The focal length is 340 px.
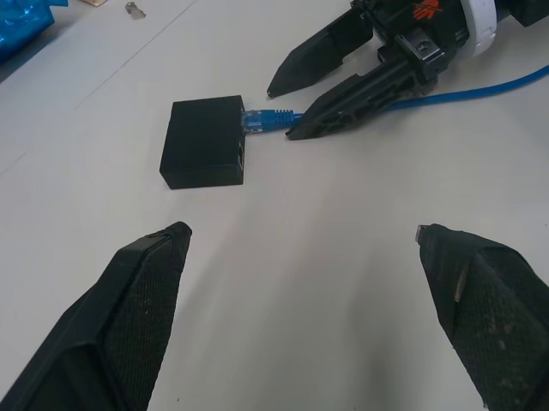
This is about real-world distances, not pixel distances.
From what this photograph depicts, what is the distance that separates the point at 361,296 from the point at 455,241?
3.10 inches

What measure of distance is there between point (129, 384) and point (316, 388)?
96 millimetres

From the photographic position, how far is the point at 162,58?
274 mm

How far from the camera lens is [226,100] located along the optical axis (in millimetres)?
210

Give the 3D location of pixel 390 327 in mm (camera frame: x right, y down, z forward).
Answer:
(49, 51, 142)

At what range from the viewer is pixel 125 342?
0.063 meters

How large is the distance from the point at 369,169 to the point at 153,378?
0.493 ft

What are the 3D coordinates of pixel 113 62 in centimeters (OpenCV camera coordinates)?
(-13.5, -12.2, 28.2)

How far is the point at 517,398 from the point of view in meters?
0.061

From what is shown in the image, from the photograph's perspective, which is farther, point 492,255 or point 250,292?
point 250,292

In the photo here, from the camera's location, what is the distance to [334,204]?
0.592 feet

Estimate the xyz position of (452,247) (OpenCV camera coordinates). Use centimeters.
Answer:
(4.3, 1.0, 8.0)

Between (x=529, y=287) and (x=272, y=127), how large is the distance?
6.57 inches

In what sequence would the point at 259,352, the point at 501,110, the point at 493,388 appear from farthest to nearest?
the point at 501,110 > the point at 259,352 > the point at 493,388

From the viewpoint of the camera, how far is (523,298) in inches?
2.40

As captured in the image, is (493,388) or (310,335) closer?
(493,388)

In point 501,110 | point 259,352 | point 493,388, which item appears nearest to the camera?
point 493,388

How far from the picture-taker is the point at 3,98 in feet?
0.912

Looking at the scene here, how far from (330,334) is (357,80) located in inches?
5.03

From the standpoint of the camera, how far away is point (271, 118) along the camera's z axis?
0.676ft

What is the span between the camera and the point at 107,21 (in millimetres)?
317

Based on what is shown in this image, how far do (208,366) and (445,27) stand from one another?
0.637 feet

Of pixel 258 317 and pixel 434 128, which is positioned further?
pixel 434 128
